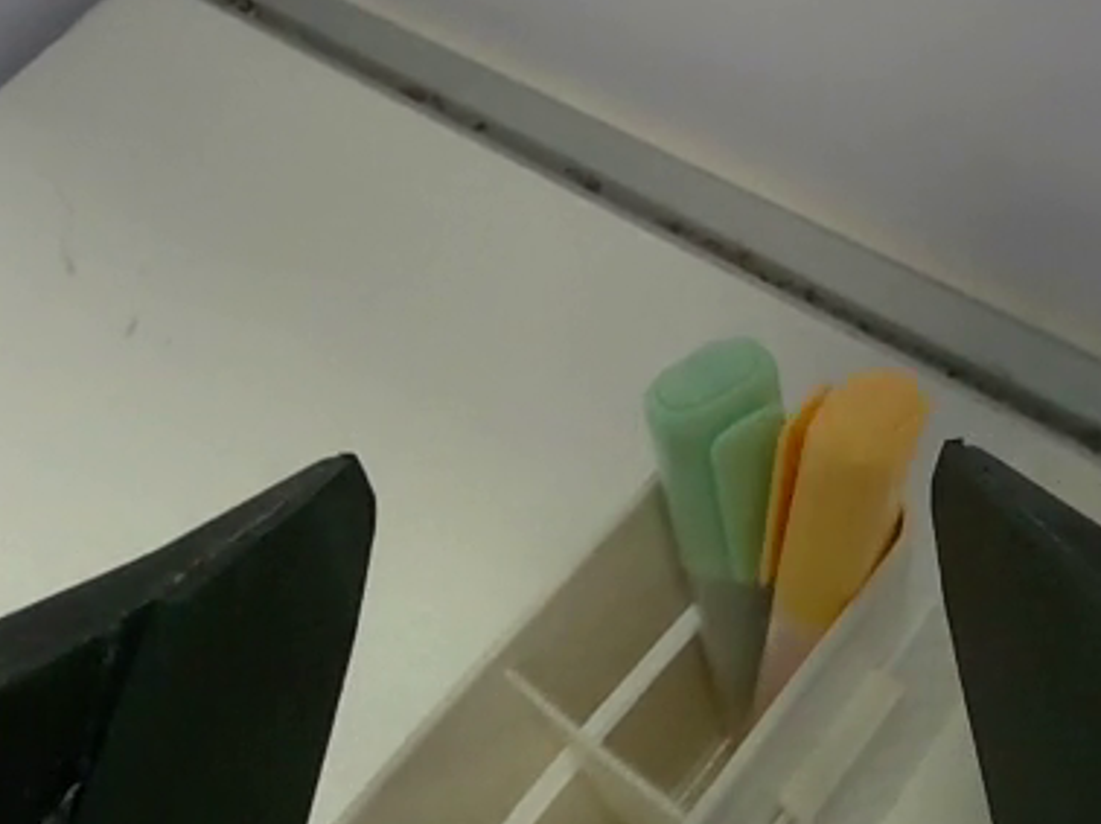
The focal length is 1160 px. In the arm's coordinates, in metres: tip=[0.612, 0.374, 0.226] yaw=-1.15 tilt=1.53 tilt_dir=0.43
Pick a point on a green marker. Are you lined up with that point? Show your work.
Green marker: at (715, 414)
Going straight down, the gripper lands at: (738, 679)
Offset right in the picture ≈ 0.005 m
Offset up in the picture ≈ 0.023 m
Picture right, in the arm's axes = (cos(yaw), sin(yaw)) = (cos(-1.15), sin(-1.15)) = (0.408, -0.913)
Picture up, in the arm's axes = (-sin(yaw), cos(yaw)) = (0.913, 0.408)
Move = offset right × picture right + offset up × picture up = 0.005 × (0.408, -0.913) + 0.023 × (0.913, 0.408) = (0.023, 0.005) m
New position = tip + move = (0.612, 0.374) + (0.023, 0.005) = (0.635, 0.379) m
Length of the move = √(0.023² + 0.005²) = 0.024 m
Lined up (within 0.02 m)? 0.024 ≥ 0.02, so no
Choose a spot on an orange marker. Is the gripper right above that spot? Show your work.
Orange marker: at (854, 473)
Going straight down, the gripper lands at: (738, 679)
Offset right in the picture ≈ 0.026 m
Offset up in the picture ≈ 0.011 m
Picture right, in the arm's axes = (cos(yaw), sin(yaw)) = (cos(-1.15), sin(-1.15)) = (0.408, -0.913)
Picture up, in the arm's axes = (-sin(yaw), cos(yaw)) = (0.913, 0.408)
Move = offset right × picture right + offset up × picture up = 0.026 × (0.408, -0.913) + 0.011 × (0.913, 0.408) = (0.021, -0.019) m
New position = tip + move = (0.612, 0.374) + (0.021, -0.019) = (0.633, 0.355) m
Length of the move = √(0.021² + (-0.019)²) = 0.028 m
Lined up (within 0.02 m)? 0.028 ≥ 0.02, so no
